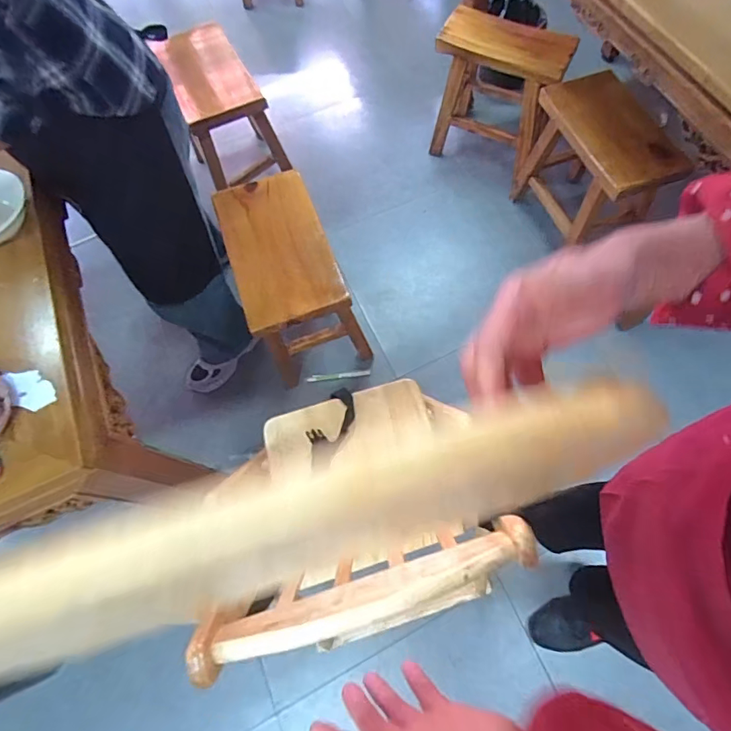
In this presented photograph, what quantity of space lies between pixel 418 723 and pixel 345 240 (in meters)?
1.366

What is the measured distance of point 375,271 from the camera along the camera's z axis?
1.516 meters

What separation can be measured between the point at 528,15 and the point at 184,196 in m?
1.546

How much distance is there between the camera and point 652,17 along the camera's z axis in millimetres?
889

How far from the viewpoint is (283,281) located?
106.1 cm

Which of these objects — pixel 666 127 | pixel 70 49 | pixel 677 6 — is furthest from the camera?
pixel 666 127

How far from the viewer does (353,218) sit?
1.582 meters

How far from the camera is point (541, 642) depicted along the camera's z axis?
3.697ft

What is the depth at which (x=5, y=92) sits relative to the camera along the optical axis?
48.1 centimetres

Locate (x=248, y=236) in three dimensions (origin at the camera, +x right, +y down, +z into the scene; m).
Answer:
(-0.270, -0.311, 1.095)

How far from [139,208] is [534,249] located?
3.823ft

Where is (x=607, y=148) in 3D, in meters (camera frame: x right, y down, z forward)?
(0.621, -0.558, 1.074)

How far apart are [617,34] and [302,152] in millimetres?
1073

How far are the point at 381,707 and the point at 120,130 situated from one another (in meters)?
0.871

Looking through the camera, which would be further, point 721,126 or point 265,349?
point 265,349

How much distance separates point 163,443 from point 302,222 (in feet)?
2.486

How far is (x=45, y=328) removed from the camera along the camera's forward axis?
70.3 cm

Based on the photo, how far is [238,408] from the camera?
143.4 cm

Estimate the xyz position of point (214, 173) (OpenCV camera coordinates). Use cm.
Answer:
(-46.2, -60.5, 143.1)

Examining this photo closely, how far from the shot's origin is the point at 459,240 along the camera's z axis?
5.065 feet

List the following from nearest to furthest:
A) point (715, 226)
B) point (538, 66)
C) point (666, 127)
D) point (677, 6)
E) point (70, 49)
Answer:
point (715, 226), point (70, 49), point (677, 6), point (538, 66), point (666, 127)

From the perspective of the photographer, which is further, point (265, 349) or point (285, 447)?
point (265, 349)

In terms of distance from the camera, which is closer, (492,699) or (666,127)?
(492,699)
